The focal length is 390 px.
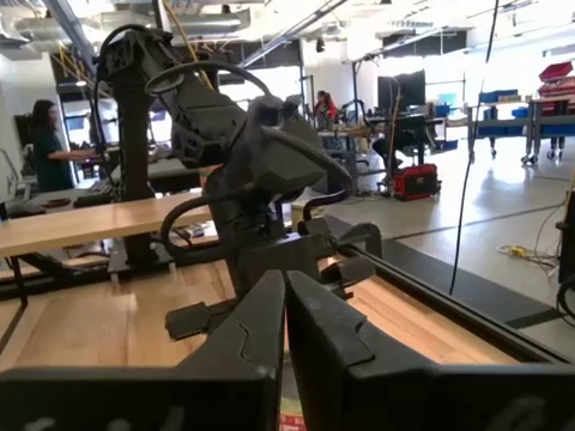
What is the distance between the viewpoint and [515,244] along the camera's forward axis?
3116mm

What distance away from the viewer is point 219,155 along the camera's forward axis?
336mm

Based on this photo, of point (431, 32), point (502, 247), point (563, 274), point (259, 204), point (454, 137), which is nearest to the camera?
point (259, 204)

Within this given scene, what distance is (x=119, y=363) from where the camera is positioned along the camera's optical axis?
1.452ft

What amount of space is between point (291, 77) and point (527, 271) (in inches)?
141.36

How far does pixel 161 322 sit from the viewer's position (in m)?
0.53

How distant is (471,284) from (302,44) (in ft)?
12.30

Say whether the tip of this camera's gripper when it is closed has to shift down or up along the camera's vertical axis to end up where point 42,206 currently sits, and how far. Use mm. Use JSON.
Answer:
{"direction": "up", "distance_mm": 46}

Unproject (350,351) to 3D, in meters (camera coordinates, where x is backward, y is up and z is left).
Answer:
(-0.064, -0.022, -0.010)

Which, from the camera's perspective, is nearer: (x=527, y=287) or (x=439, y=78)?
(x=527, y=287)

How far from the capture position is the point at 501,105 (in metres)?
5.57

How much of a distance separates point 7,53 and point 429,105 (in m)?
4.87

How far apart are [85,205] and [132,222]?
0.71m

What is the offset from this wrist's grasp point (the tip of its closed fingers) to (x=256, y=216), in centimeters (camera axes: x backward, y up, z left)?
(-21.7, 1.9, 2.7)

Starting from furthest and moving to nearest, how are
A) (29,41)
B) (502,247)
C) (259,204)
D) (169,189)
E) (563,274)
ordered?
(29,41), (502,247), (563,274), (169,189), (259,204)

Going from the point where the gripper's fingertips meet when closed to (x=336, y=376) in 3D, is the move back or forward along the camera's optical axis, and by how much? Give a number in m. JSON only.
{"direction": "back", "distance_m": 0.046}

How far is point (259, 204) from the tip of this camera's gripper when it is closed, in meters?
0.21

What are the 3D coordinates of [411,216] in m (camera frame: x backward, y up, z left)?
(-4.049, -0.008, -1.237)

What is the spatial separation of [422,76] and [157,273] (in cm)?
449.6

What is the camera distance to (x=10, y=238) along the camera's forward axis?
46.3 centimetres

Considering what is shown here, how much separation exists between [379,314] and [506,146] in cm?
661.7

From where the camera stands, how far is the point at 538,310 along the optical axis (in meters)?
2.17

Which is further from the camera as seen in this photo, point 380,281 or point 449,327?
point 380,281

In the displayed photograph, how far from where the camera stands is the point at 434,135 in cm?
517.2

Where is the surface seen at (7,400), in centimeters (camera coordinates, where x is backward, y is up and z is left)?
(-3.3, -1.7, 2.6)

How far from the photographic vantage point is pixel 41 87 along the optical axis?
4.32m

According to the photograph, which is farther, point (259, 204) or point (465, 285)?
point (465, 285)
